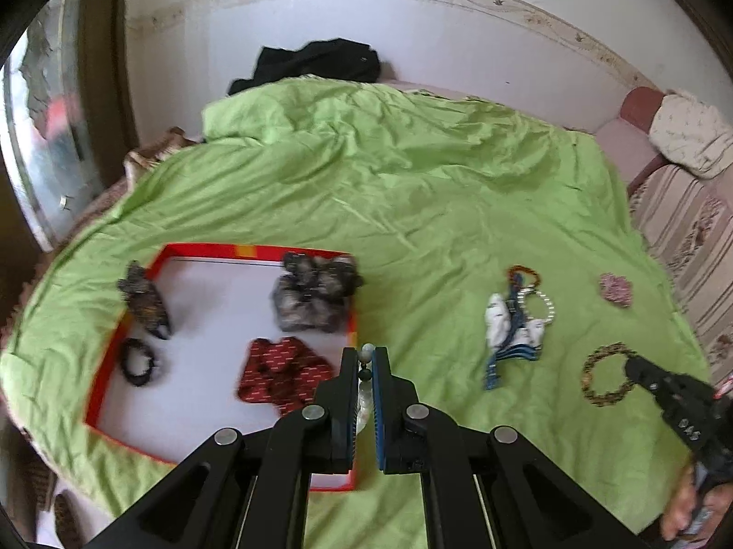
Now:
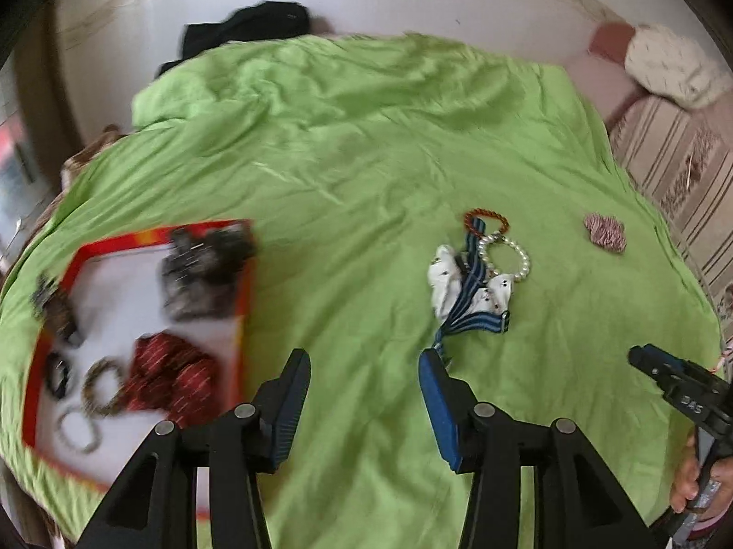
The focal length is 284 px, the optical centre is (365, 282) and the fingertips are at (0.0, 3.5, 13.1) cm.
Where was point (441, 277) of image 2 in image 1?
[496, 318]
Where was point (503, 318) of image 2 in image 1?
[536, 350]
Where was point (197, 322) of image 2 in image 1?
[307, 332]
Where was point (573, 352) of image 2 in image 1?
[582, 382]
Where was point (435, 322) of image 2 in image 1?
[489, 350]
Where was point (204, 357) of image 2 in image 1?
[323, 362]
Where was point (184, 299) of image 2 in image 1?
[300, 313]
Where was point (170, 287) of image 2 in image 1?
[285, 300]
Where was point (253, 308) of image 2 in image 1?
[353, 327]
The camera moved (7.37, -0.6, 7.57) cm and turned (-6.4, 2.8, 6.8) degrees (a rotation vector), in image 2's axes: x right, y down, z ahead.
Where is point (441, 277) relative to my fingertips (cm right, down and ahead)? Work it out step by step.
In image 1: (496, 318)
Lens distortion: too large to triangulate
Estimated depth ≈ 23.0 cm
Right of the camera = (x − centre x) × depth / focal length = (441 − 365) × 23.0 / 284 = 6.2 cm
Down from the camera = (y − centre y) × depth / focal length = (277 − 282) × 23.0 / 284 = -0.4 cm
From the fingertips = (right, down, depth) − fingertips = (6.2, -0.4, 23.0) − (0.0, 3.5, 13.1) = (6.2, -3.9, 9.9) cm
Is that point where the fingertips would close? no
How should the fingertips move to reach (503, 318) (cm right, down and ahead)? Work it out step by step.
In image 1: (536, 350)
Lens distortion: too large to triangulate
Estimated depth ≈ 20.9 cm
Right of the camera ≈ 11.1 cm
Down from the camera ≈ 2.9 cm
From the fingertips = (right, down, depth) − fingertips = (11.1, 2.9, 20.9) − (0.0, 3.5, 13.1) = (11.1, -0.6, 7.8) cm
Is that point where the fingertips would close? no
